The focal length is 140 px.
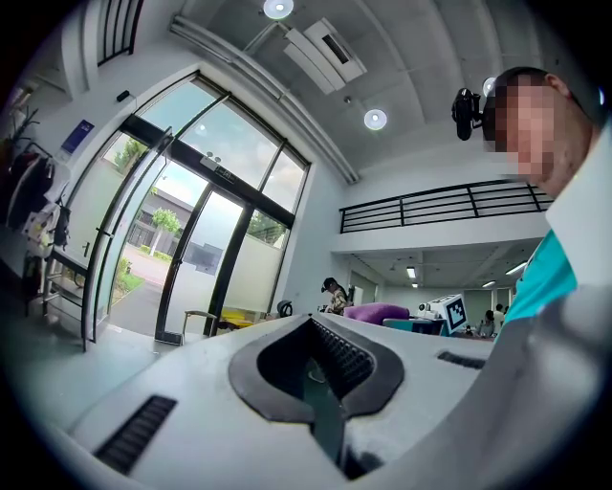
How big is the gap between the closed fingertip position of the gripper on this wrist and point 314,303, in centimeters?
318.4

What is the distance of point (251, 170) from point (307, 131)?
71.76 inches

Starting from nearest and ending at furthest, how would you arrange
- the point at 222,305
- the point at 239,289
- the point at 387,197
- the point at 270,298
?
1. the point at 222,305
2. the point at 239,289
3. the point at 270,298
4. the point at 387,197

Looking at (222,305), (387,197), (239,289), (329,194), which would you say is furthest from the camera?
(329,194)

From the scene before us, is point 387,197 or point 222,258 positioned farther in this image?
point 387,197

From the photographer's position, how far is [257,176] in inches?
103.11

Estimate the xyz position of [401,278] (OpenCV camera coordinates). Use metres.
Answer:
(4.090, 1.608, 5.528)

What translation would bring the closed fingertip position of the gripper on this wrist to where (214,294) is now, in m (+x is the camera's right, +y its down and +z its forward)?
(-1.382, 0.731, 1.775)

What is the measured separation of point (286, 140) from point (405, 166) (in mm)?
3180

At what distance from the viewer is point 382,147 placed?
378.3cm

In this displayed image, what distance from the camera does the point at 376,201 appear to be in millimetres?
3315

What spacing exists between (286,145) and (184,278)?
11.465 ft

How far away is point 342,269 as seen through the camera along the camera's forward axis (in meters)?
3.922

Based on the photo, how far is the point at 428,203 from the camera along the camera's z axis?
2529mm

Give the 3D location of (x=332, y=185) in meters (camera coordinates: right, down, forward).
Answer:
(0.720, -1.599, 3.885)

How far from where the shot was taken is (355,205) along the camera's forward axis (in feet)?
12.404

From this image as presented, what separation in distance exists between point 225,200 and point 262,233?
0.874 meters

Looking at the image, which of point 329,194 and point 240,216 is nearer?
point 240,216

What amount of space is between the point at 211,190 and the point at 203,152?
2.304ft

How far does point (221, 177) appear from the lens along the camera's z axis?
2023 millimetres

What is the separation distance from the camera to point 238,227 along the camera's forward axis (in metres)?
2.248

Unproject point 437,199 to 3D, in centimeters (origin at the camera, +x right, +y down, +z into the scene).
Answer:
(279.6, -90.8, 240.8)

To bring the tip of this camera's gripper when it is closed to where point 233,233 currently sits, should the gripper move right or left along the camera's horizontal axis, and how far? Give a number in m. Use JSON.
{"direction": "left", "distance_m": 1.187}

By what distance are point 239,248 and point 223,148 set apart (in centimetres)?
181.9

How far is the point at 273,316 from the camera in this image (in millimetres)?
2094

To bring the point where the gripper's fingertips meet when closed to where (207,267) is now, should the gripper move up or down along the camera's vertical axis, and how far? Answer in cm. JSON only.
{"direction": "down", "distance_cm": 32.4}

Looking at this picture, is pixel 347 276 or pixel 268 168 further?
pixel 347 276
